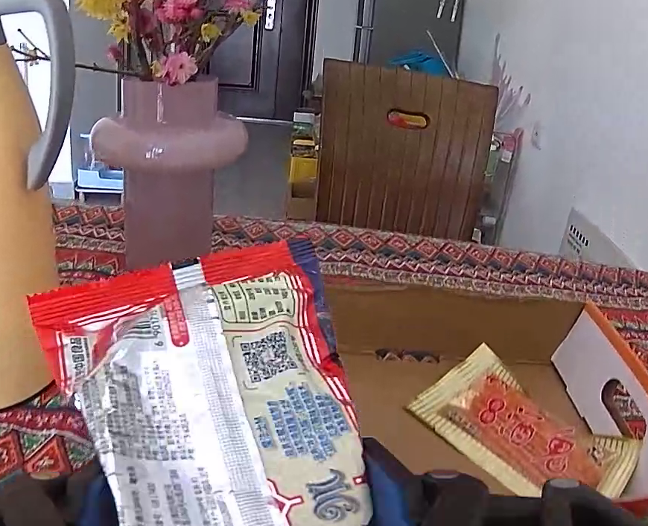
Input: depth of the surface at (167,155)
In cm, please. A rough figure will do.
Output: Approximately 47cm.
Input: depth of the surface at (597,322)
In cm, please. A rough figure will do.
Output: Approximately 44cm.
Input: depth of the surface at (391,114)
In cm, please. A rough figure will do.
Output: Approximately 121cm.
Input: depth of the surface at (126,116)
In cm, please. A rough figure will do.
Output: Approximately 48cm.
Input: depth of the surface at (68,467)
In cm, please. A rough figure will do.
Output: Approximately 30cm.
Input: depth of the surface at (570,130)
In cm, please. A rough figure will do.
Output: Approximately 165cm.
